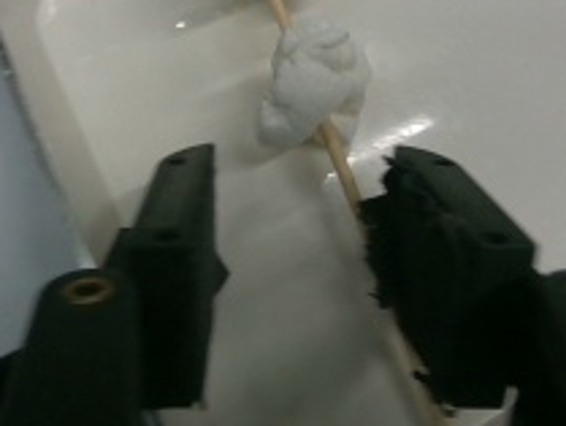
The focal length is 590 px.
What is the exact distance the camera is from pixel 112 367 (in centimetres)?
5.1

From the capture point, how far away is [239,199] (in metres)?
0.118

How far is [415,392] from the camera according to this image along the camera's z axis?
0.104 m

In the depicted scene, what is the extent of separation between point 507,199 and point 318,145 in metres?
0.040

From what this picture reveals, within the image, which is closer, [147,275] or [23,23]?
[147,275]

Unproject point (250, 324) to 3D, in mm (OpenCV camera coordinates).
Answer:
(-6, 20, 107)

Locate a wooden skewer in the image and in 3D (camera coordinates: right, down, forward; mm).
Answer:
[339, 156], at (10, -10, 101)

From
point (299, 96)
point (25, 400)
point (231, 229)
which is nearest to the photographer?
point (25, 400)

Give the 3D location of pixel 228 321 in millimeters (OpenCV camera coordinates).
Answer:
(-10, 19, 107)

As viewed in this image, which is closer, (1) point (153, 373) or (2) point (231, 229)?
(1) point (153, 373)

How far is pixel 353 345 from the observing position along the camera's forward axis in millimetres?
107

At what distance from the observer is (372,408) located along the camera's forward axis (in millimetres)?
103

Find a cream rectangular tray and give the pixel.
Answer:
(9, 28)

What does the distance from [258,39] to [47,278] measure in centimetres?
7.1

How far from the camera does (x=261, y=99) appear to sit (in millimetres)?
128

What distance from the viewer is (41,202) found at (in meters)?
0.117

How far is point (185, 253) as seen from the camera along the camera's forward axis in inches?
2.64

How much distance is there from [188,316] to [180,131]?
6.4 cm
